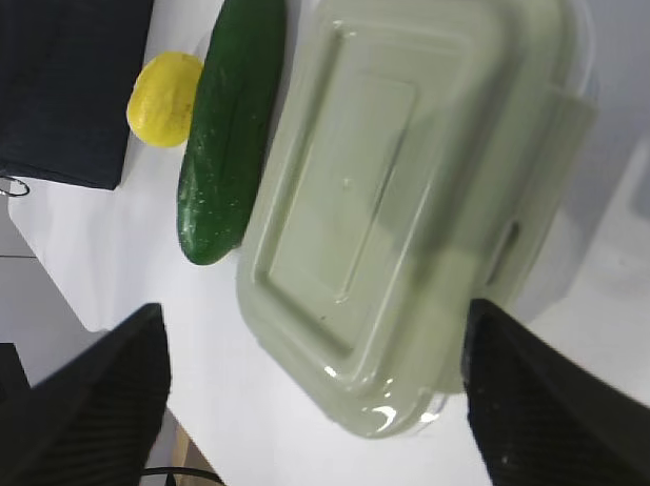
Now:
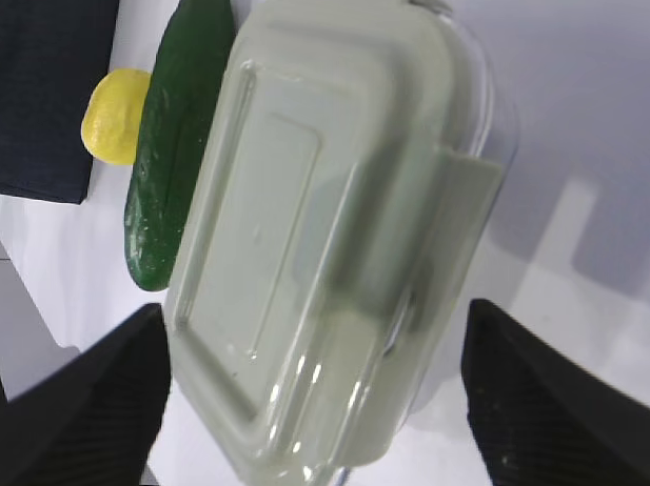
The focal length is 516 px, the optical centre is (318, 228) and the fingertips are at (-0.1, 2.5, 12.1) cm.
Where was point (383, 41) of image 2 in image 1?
out of view
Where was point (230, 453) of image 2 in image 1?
[318, 392]
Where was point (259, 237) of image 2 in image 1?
[350, 186]
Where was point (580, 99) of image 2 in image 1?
out of view
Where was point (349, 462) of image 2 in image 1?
[446, 389]
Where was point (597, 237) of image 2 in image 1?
out of view
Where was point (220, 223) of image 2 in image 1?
[305, 179]
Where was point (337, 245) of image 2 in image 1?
[440, 184]
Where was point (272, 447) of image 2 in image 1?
[367, 381]
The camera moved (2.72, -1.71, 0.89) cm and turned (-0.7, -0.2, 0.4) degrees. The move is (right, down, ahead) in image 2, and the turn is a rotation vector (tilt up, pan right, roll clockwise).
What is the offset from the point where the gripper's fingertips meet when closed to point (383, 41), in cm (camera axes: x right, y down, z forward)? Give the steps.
Match in image 1: out of view, so can't triangulate
Depth ≈ 12.1 cm
Right of the camera = (x − centre x) × depth ÷ focal length = (383 − 318) × 12.1 ÷ 516 = 1.5 cm
Down from the camera = (y − centre y) × depth ÷ focal length = (41 − 228) × 12.1 ÷ 516 = -4.4 cm
From the fingertips = (right, down, depth) − fingertips = (1.5, -4.4, 12.1) − (-0.1, 2.5, 12.1) = (1.6, -6.9, 0.0) cm
Between the fingers? no
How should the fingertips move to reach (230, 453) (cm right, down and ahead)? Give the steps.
Match in image 1: (318, 392)
Lens distortion: small
Corrected for the turn = (318, 392) rotated by (0.7, 0.2, -0.4) degrees = (321, 385)
Disparity in x = 321 − 230 = 91 px
Pixels from centre = 321 − 318 = 3 px
Depth = (focal length × move right − pixels from centre × move ahead) ÷ disparity = (516 × 2.72 − 3 × 0.89) ÷ 91 = (1403.52 − 2.67) ÷ 91 = 1400.85 ÷ 91 = 15.4 cm
Right of the camera = (x − centre x) × depth ÷ focal length = (230 − 318) × 15.4 ÷ 516 = -2.6 cm
Down from the camera = (y − centre y) × depth ÷ focal length = (453 − 228) × 15.4 ÷ 516 = 6.7 cm
From the fingertips = (right, down, depth) − fingertips = (-2.6, 6.7, 15.4) − (-0.1, 2.5, 12.1) = (-2.5, 4.2, 3.3) cm
Between the fingers? no
